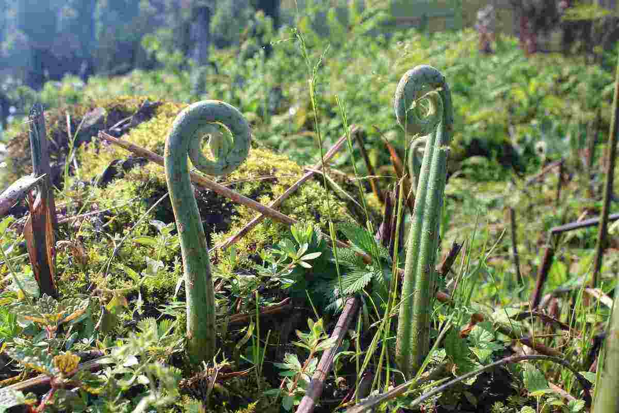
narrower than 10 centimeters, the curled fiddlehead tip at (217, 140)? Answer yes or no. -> yes
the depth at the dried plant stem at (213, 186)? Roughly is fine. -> 52 centimeters
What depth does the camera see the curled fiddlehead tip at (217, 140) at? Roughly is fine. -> 41 centimeters
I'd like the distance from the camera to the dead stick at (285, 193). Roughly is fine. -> 56 centimeters
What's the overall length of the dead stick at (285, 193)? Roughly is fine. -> 15 centimeters
